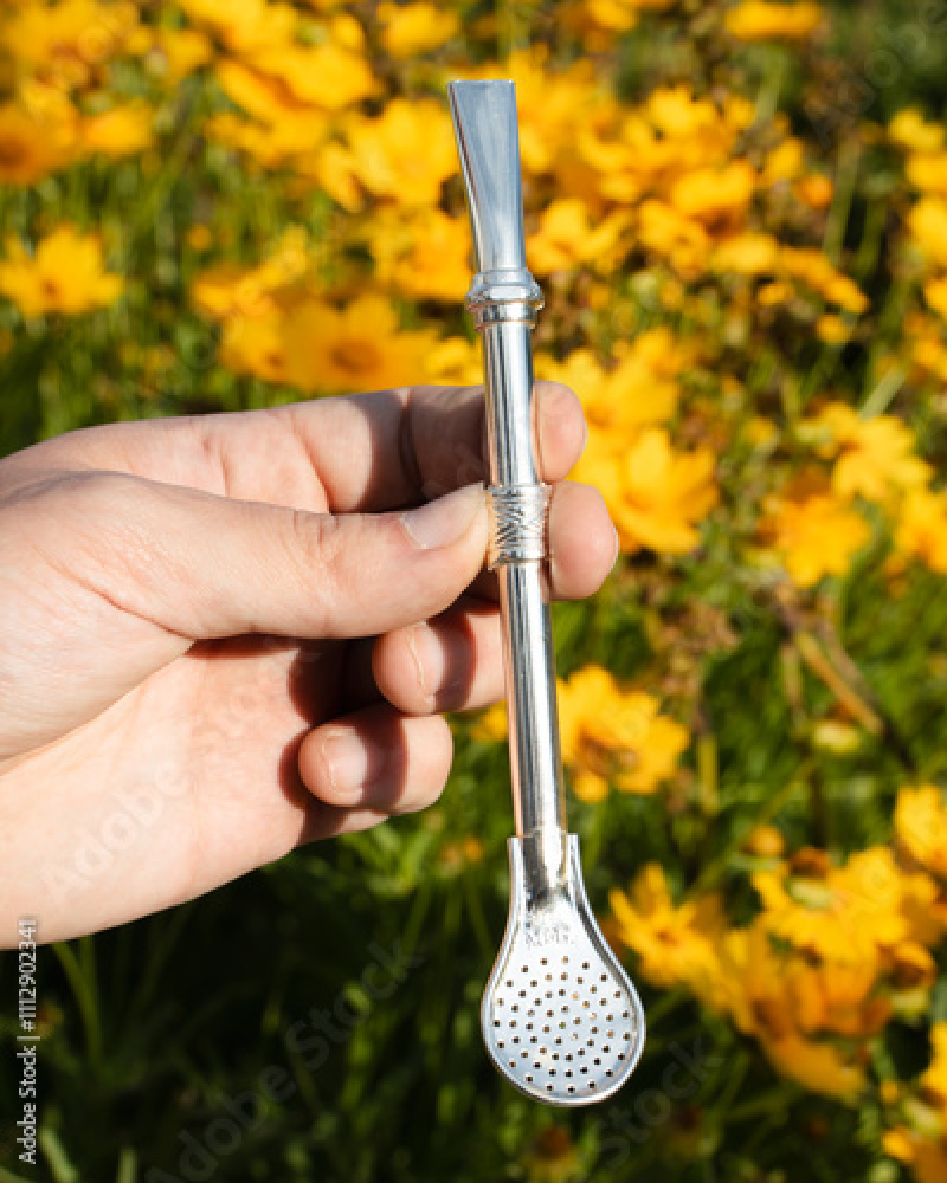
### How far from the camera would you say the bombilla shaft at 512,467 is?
It's 27.8 cm away.

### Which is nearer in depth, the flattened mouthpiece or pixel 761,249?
That's the flattened mouthpiece.

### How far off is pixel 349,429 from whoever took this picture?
Estimated at 34.5 cm.

